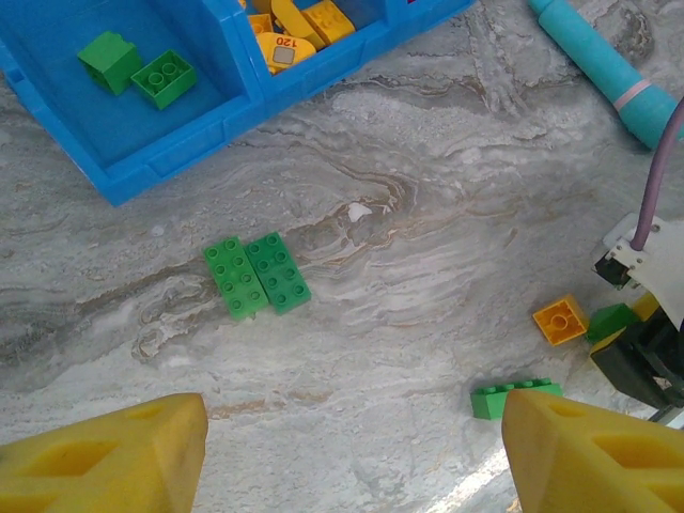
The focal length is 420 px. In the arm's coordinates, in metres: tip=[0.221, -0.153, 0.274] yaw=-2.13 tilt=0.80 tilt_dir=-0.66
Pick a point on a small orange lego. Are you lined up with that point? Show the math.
Small orange lego: pixel (561, 321)
Where the gripper would land, going straight down: (320, 409)
Offset right in the image ≈ 0.210 m
Offset up in the image ≈ 0.072 m
Image right, in the arm's axes = (cos(yaw), sin(yaw)) = (cos(-2.13), sin(-2.13)) = (-0.531, -0.848)
Image up, in the arm's axes = (-sin(yaw), cos(yaw)) = (0.848, -0.531)
Move = offset right × image right + offset up × image up = 0.210 × (-0.531, -0.848) + 0.072 × (0.848, -0.531) = (-0.050, -0.216) m
Target = tip + move = (0.221, -0.153) + (-0.050, -0.216) = (0.171, -0.369) m
Distance to move = √((-0.050)² + (-0.216)²) = 0.222 m
Lined up (within 0.02 m)? 0.222 ≥ 0.02, so no
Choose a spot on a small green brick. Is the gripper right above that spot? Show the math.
Small green brick: pixel (276, 269)
Where the gripper would land, going straight down: (320, 409)
Offset right in the image ≈ -0.039 m
Offset up in the image ≈ 0.110 m
Image right, in the arm's axes = (cos(yaw), sin(yaw)) = (cos(-2.13), sin(-2.13)) = (-0.531, -0.848)
Image up, in the arm's axes = (-sin(yaw), cos(yaw)) = (0.848, -0.531)
Move = offset right × image right + offset up × image up = -0.039 × (-0.531, -0.848) + 0.110 × (0.848, -0.531) = (0.114, -0.025) m
Target = tip + move = (0.221, -0.153) + (0.114, -0.025) = (0.335, -0.178) m
Distance to move = √(0.114² + (-0.025)²) = 0.117 m
Lined up (within 0.02 m)? 0.117 ≥ 0.02, so no
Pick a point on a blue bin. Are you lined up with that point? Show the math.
Blue bin: pixel (169, 136)
Where the gripper would land, going straight down: (320, 409)
Offset right in the image ≈ -0.127 m
Offset up in the image ≈ 0.207 m
Image right, in the arm's axes = (cos(yaw), sin(yaw)) = (cos(-2.13), sin(-2.13)) = (-0.531, -0.848)
Image up, in the arm's axes = (-sin(yaw), cos(yaw)) = (0.848, -0.531)
Move = offset right × image right + offset up × image up = -0.127 × (-0.531, -0.848) + 0.207 × (0.848, -0.531) = (0.243, -0.002) m
Target = tip + move = (0.221, -0.153) + (0.243, -0.002) = (0.464, -0.155) m
Distance to move = √(0.243² + (-0.002)²) = 0.243 m
Lined up (within 0.02 m)? 0.243 ≥ 0.02, so no
